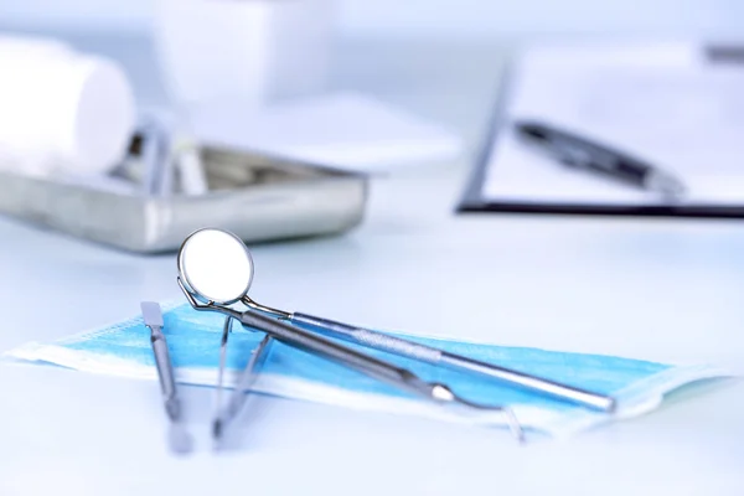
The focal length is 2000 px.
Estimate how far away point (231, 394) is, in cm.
58.7
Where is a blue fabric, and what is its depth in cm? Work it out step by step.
Location: (303, 365)
Edges: (65, 340), (665, 370)
Apparent span = sqrt((665 - 65)^2 + (370 - 340)^2) = 601 px
True span: about 18.2 cm
Distance = focal length * true span / apparent span = 2000 * 18.2 / 601 = 60.6 cm
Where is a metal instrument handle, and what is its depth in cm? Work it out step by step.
Location: (340, 355)
Edges: (241, 315), (434, 392)
Apparent span = sqrt((434 - 241)^2 + (392 - 315)^2) = 208 px
True span: about 6.1 cm
Distance = focal length * true span / apparent span = 2000 * 6.1 / 208 = 58.7 cm
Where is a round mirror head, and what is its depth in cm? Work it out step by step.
Location: (216, 265)
Edges: (186, 238), (244, 294)
Apparent span = sqrt((244 - 186)^2 + (294 - 238)^2) = 81 px
True span: about 2.5 cm
Distance = focal length * true span / apparent span = 2000 * 2.5 / 81 = 61.7 cm
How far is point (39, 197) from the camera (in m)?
0.752
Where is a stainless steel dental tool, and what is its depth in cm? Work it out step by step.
Location: (423, 349)
Edges: (181, 270), (609, 412)
Apparent span = sqrt((609 - 181)^2 + (412 - 270)^2) = 451 px
True span: about 13.3 cm
Distance = focal length * true span / apparent span = 2000 * 13.3 / 451 = 59.0 cm
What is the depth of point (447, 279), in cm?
72.3
